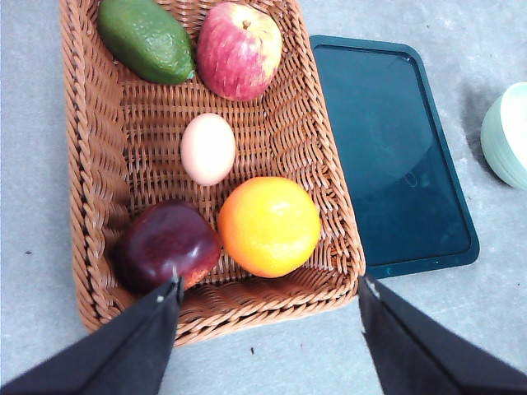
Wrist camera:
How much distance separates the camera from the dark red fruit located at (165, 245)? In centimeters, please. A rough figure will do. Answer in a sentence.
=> In camera coordinates, the dark red fruit located at (165, 245) has a depth of 23 centimeters.
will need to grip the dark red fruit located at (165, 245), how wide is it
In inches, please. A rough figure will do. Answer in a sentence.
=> The estimated width of the dark red fruit located at (165, 245) is 3 inches.
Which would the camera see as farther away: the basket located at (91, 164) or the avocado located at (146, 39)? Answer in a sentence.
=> Between the basket located at (91, 164) and the avocado located at (146, 39), the one lying at greater depth is the avocado.
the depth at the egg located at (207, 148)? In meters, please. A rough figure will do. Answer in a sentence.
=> The camera sees the egg located at (207, 148) at a depth of 0.29 meters.
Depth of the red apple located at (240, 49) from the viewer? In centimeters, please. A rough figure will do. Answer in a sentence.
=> The range from the camera to the red apple located at (240, 49) is 29 centimeters.
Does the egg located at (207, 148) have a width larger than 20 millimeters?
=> yes
